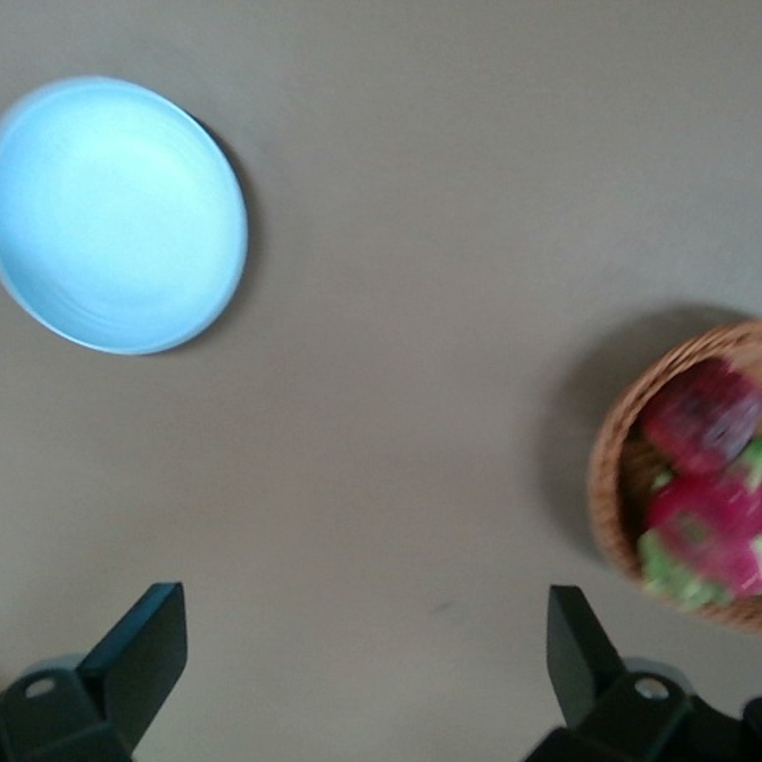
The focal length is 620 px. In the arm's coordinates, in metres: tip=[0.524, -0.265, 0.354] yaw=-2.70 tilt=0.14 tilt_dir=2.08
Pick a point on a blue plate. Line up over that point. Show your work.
Blue plate: pixel (111, 223)
Where the gripper would land: (388, 367)
Gap right in the picture ~ -0.213 m
Gap up in the picture ~ 0.121 m
Picture right, in the arm's axes = (cos(yaw), sin(yaw)) = (cos(-2.70), sin(-2.70)) = (-0.904, -0.427)
Picture up, in the arm's axes = (-sin(yaw), cos(yaw)) = (0.427, -0.904)
Move = gap right * picture right + gap up * picture up = -0.213 * (-0.904, -0.427) + 0.121 * (0.427, -0.904) = (0.244, -0.018) m
Target = tip + move = (0.524, -0.265) + (0.244, -0.018) = (0.768, -0.283) m
Distance to move = sqrt(0.244**2 + (-0.018)**2) = 0.245 m
Lined up to begin with (within 0.02 m)? 0.245 >= 0.02, so no
